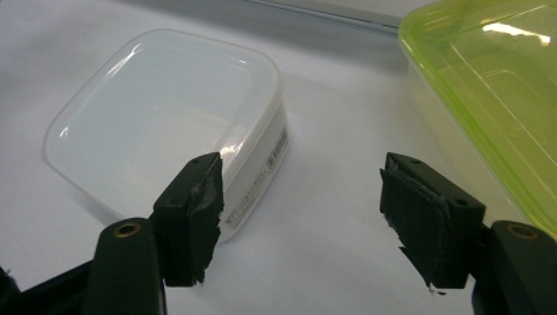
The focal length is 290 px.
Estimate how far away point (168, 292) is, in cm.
17.3
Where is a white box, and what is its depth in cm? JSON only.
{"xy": [164, 112], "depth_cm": 15.6}
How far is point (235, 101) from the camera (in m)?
0.149
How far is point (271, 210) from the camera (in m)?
0.185
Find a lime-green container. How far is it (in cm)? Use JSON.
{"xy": [486, 85], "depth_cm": 19.4}
